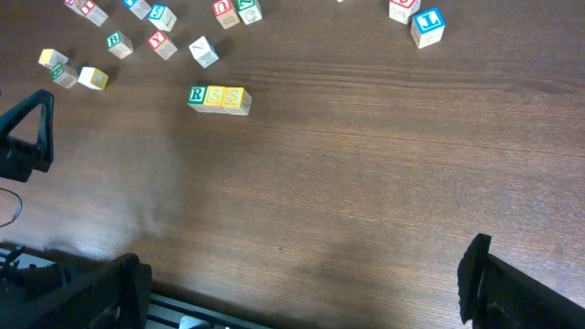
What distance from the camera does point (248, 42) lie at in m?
0.484

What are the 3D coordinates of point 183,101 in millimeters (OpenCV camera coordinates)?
(-181, -104, 491)

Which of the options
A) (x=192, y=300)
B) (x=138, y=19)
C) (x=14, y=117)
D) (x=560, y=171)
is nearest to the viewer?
(x=14, y=117)

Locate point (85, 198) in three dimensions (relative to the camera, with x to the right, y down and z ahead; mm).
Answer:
(-352, 57, 499)

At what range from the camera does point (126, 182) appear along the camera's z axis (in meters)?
0.483

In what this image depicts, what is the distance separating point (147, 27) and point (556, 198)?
0.676 metres

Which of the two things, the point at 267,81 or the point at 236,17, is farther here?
the point at 236,17

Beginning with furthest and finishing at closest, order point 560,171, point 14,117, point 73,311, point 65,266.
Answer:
point 65,266, point 560,171, point 14,117, point 73,311

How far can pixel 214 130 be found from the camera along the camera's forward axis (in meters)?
0.460

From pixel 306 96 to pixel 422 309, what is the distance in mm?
305

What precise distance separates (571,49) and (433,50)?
149mm

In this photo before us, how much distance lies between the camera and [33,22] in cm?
66.4

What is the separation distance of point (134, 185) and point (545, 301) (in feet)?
1.695

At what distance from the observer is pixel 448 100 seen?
37.5 cm

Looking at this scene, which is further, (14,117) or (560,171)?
(560,171)

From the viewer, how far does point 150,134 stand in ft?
1.620

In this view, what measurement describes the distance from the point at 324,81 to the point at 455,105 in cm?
17.4

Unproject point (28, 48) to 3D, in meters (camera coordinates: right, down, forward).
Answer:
(-0.585, -0.257, 0.646)

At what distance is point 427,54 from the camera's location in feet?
1.303

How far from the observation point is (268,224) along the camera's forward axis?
0.401 metres

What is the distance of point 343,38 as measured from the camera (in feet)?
1.439

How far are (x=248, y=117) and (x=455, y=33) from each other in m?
0.306

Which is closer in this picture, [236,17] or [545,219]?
[545,219]
